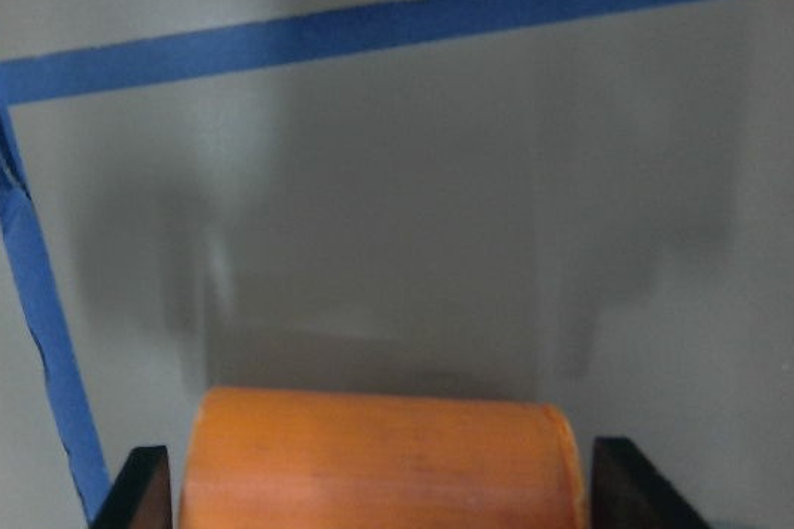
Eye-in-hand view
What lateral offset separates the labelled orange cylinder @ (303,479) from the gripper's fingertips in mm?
16 millimetres to the left
